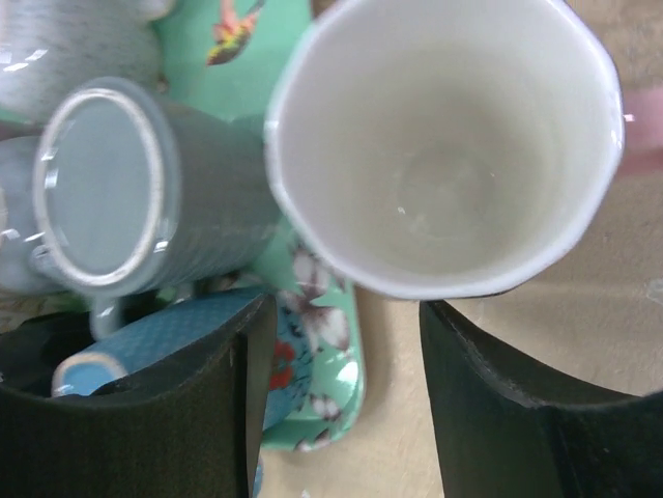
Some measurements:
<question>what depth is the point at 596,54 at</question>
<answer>~93 millimeters</answer>
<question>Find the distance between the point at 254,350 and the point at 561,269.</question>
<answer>~147 millimeters</answer>
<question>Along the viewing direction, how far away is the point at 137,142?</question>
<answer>~197 millimeters</answer>
